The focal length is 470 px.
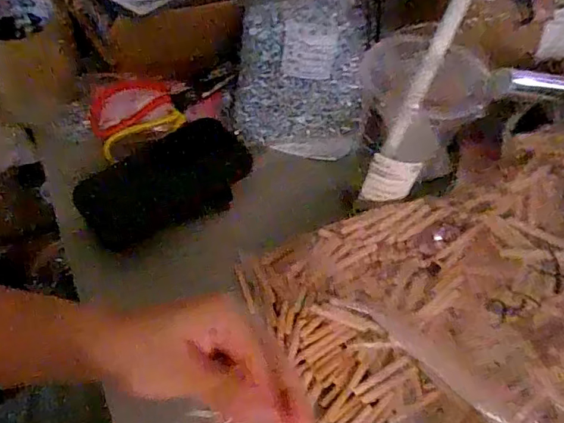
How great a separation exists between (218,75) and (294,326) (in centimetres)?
27.1

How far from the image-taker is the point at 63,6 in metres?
0.439

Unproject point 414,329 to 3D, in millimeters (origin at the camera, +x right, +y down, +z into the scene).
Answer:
(104, 95, 387)

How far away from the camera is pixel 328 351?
37.4 centimetres

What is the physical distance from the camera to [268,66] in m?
0.445

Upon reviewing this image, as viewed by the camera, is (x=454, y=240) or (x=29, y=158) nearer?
(x=454, y=240)

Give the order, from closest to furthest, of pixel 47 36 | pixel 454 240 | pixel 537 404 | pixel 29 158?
pixel 537 404 < pixel 454 240 < pixel 47 36 < pixel 29 158

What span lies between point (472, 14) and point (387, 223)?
0.722 ft

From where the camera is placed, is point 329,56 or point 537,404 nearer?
point 537,404

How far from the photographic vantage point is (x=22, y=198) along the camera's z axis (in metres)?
0.509

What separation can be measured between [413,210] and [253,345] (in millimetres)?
175

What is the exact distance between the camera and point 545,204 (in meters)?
0.370

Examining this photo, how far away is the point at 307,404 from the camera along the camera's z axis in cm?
35.7

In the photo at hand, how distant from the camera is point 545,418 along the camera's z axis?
34.3 cm

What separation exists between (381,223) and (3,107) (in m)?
0.396

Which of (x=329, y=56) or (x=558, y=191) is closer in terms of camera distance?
(x=558, y=191)

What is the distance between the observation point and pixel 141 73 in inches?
19.20

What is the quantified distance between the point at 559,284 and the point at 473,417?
114mm

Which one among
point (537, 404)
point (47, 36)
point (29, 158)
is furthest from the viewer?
point (29, 158)

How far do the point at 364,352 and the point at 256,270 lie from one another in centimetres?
11.0

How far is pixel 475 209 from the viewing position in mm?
393

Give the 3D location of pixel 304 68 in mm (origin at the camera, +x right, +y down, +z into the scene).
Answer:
(19, -128, 437)

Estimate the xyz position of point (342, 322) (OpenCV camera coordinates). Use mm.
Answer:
(48, 89, 383)
